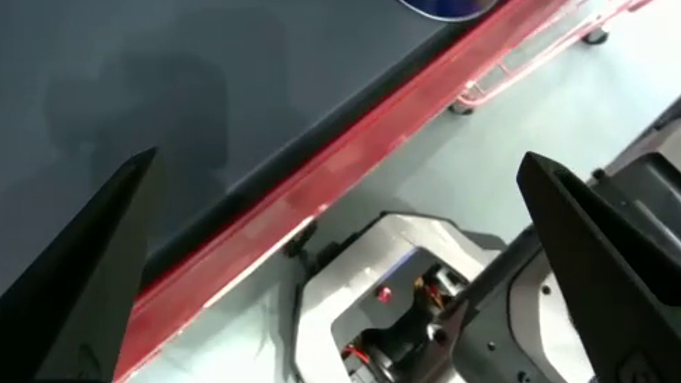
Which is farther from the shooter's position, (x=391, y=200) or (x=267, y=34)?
(x=391, y=200)

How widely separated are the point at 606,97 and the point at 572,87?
0.414ft

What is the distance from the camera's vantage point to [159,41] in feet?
0.60

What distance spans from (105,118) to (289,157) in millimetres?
74

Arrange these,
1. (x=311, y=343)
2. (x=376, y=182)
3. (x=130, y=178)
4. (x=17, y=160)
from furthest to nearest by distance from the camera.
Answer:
1. (x=376, y=182)
2. (x=311, y=343)
3. (x=17, y=160)
4. (x=130, y=178)

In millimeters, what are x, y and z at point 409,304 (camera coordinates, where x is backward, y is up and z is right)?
(-1029, -249, 150)

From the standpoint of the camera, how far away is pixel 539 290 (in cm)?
36.7

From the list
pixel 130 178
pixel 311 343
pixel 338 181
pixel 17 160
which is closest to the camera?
pixel 130 178

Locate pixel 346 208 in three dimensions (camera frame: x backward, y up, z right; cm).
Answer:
(-119.5, -4.6, 1.4)

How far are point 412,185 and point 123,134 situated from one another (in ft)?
3.71

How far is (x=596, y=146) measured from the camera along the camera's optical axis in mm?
1459

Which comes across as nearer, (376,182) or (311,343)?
(311,343)

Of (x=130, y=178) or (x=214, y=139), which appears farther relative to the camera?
(x=214, y=139)

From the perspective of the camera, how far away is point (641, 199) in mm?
421

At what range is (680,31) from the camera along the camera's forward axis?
1.61 metres

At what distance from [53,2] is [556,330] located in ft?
1.25

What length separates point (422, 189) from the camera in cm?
127.8

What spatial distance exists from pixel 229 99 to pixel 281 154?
0.03 metres

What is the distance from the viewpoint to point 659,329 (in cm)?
8.0

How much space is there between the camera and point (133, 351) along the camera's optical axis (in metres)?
0.17

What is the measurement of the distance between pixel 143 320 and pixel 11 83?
105 mm

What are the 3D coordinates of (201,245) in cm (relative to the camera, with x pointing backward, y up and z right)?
(-17.7, -2.1, -5.5)

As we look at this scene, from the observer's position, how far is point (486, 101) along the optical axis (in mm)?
1343
